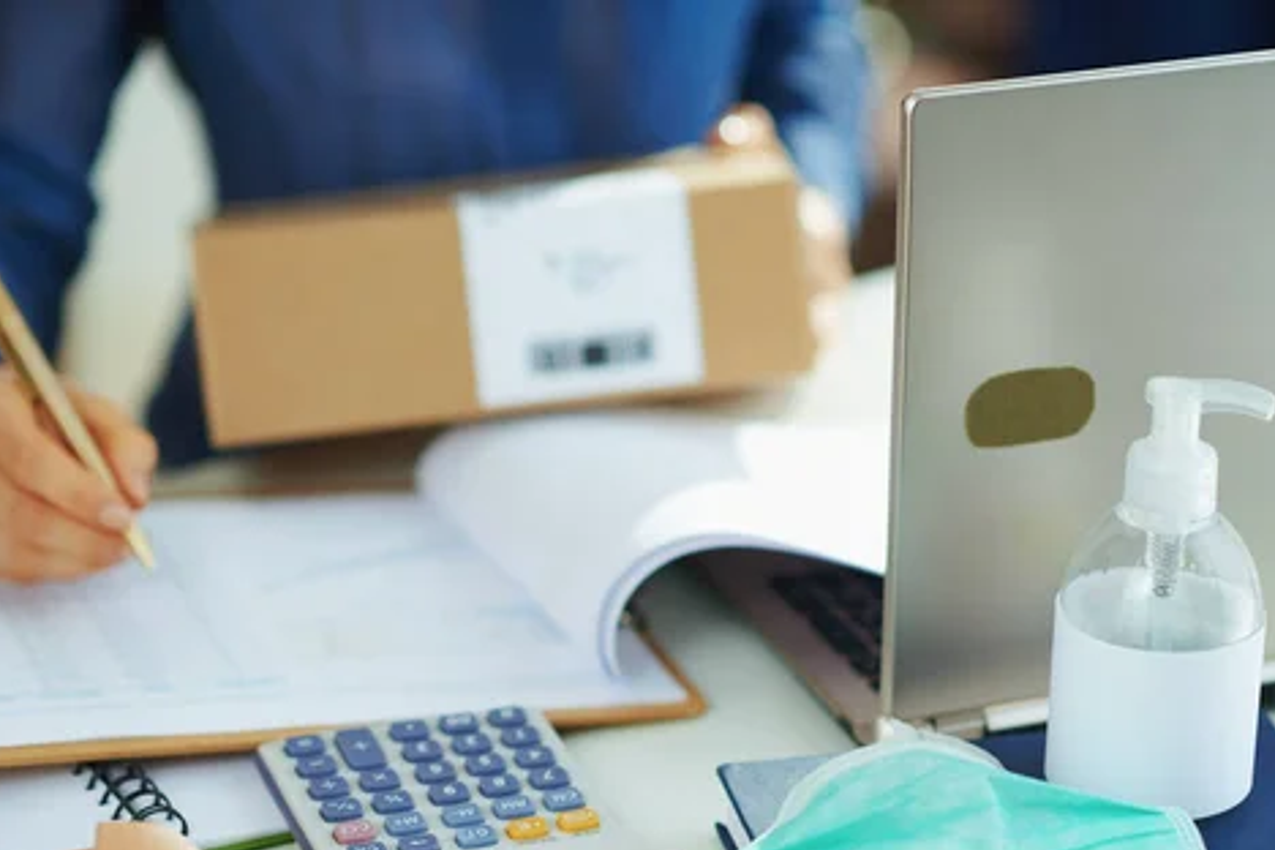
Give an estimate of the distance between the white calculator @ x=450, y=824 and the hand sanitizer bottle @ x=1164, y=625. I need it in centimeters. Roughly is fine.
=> 25 cm
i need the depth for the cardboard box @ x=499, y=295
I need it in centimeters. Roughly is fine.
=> 127 cm
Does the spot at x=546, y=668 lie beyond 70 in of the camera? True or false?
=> False
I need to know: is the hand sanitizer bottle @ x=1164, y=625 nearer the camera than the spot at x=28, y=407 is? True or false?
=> True
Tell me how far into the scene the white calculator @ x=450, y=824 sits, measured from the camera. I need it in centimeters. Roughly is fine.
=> 99 cm
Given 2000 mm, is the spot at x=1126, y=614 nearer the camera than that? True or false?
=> True
